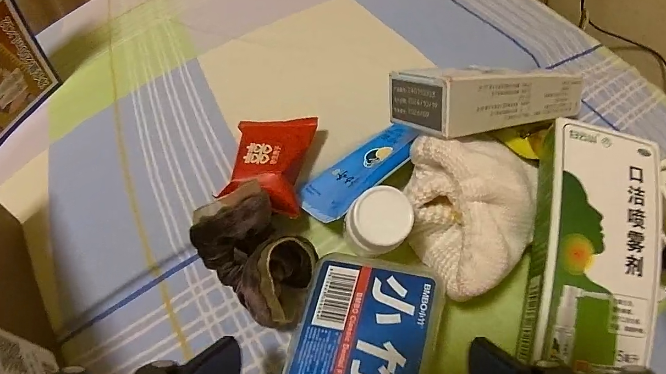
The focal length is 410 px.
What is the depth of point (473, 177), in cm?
15.8
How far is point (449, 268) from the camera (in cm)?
17.3
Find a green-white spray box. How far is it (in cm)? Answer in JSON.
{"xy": [602, 246], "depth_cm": 14.7}
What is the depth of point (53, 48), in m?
0.343
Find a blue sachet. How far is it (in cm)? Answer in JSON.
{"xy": [359, 172], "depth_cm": 22.0}
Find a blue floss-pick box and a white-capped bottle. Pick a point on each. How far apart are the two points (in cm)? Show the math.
Blue floss-pick box: at (359, 334), depth ≈ 15.5 cm
White-capped bottle: at (379, 219), depth ≈ 16.1 cm
Offset across the image ≈ 4.5 cm
Depth offset = 16.1 - 15.5 = 0.6 cm
Distance = sqrt(offset across the image^2 + depth offset^2) = sqrt(4.5^2 + 0.6^2) = 4.5 cm
